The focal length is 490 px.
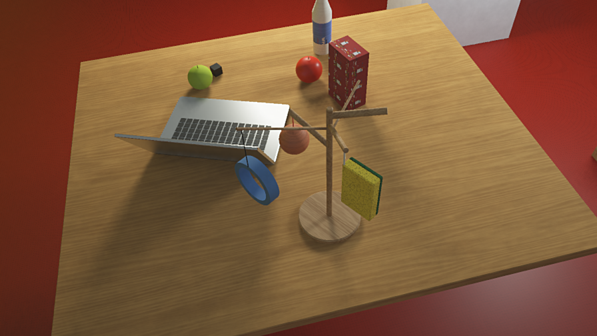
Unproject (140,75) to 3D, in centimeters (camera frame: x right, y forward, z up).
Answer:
(-50.1, 154.4, 29.2)

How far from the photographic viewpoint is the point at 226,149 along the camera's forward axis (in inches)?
43.23

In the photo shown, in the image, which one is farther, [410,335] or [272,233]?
[410,335]

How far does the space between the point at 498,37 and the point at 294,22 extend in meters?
1.134

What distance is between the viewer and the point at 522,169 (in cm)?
122.1

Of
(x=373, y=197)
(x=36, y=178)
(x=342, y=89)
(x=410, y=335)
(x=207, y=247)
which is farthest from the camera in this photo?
(x=36, y=178)

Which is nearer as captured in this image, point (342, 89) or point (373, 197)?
point (373, 197)

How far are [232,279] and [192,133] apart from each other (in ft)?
1.538

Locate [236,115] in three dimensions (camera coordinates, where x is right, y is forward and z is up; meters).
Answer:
(-0.175, 1.382, 0.148)

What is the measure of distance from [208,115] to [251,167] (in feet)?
1.811

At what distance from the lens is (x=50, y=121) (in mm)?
2381

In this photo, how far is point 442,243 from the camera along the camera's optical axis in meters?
1.090

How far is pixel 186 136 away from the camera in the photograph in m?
1.335

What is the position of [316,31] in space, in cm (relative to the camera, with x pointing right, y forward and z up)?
(5.5, 151.2, 42.5)

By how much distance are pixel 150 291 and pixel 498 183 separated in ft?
2.798

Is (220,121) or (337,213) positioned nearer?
(337,213)

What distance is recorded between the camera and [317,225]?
3.680ft

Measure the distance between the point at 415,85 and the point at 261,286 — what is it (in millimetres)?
776

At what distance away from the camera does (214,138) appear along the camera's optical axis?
132.5cm

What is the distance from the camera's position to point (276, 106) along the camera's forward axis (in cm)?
140.1

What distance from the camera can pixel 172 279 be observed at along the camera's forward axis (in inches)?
41.85

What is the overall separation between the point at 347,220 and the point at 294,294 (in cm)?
21.4

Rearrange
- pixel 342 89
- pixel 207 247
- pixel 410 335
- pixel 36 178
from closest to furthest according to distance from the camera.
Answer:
pixel 207 247, pixel 342 89, pixel 410 335, pixel 36 178
